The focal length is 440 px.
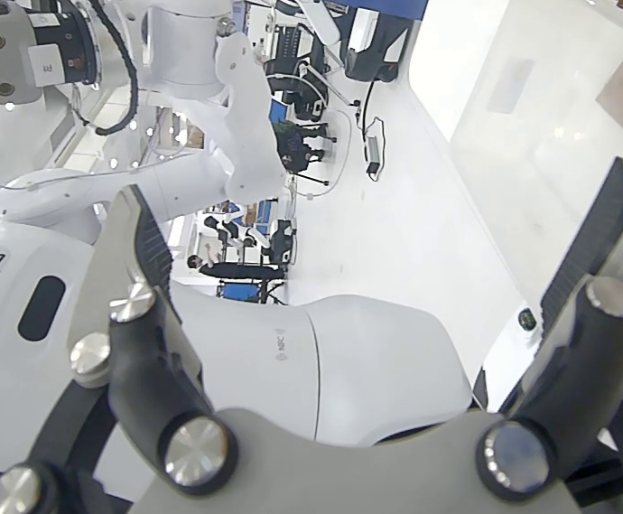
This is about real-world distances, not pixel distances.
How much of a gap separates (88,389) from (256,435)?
39 millimetres

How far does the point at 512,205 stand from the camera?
456 millimetres

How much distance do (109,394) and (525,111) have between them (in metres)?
0.438

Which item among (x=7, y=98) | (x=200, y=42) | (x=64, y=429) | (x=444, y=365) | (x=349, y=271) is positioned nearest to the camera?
(x=64, y=429)

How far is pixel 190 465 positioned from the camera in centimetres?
6.5

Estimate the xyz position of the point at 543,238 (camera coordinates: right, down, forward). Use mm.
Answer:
(238, -16, 426)

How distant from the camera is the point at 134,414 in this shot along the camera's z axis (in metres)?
0.077

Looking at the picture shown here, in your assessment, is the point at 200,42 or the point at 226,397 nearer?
the point at 200,42

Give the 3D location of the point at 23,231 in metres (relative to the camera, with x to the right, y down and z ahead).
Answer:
(-0.285, -0.024, 0.450)

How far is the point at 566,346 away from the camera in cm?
7.4

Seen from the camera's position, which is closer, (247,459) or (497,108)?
(247,459)

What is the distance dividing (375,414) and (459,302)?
134.7 centimetres

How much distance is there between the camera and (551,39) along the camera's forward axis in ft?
1.158

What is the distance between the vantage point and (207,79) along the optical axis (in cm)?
40.3

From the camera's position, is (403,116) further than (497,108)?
Yes

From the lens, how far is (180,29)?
0.360 metres

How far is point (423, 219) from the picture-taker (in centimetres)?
201.9

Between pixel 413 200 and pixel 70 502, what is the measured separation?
213.7 centimetres

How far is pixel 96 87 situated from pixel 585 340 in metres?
0.389

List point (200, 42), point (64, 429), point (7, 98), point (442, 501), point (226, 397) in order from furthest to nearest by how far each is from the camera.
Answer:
point (226, 397), point (200, 42), point (7, 98), point (64, 429), point (442, 501)

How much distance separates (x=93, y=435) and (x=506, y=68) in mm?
405

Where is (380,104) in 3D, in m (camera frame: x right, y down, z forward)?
(0.455, -0.935, 2.551)

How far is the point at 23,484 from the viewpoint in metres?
0.075
